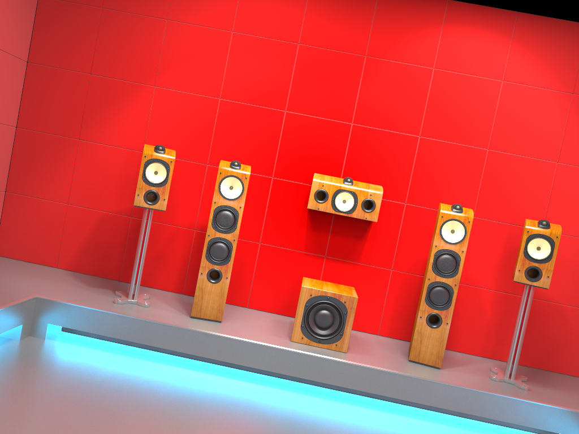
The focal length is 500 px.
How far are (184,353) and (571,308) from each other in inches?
109

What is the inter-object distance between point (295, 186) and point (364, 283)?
2.92 ft

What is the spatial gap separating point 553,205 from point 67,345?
3.41 meters

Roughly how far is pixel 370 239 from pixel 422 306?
0.70 metres

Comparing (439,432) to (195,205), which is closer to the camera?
(439,432)

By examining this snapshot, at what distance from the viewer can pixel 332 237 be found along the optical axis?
3722 mm

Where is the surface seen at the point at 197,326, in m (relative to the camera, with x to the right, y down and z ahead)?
(-0.57, 0.67, 3.07)

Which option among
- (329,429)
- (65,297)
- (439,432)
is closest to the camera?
(329,429)

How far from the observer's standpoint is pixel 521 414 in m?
2.91

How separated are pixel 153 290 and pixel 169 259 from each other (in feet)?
0.84

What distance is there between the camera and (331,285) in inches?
132

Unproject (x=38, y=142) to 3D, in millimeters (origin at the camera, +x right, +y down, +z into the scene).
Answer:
(-1911, -567, 3820)

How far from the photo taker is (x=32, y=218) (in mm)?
3844

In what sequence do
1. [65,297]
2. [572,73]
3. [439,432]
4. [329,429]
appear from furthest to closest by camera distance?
1. [572,73]
2. [65,297]
3. [439,432]
4. [329,429]

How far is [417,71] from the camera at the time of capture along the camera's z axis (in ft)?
11.9

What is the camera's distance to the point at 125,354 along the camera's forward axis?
10.1 ft

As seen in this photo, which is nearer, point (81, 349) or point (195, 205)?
point (81, 349)

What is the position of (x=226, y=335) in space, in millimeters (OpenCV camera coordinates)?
(-378, 710, 3007)

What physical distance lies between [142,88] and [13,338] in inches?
76.2

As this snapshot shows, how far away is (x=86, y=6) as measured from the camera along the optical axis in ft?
12.3

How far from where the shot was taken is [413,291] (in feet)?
12.1

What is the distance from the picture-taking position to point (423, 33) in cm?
363

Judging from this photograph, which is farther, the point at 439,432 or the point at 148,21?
the point at 148,21
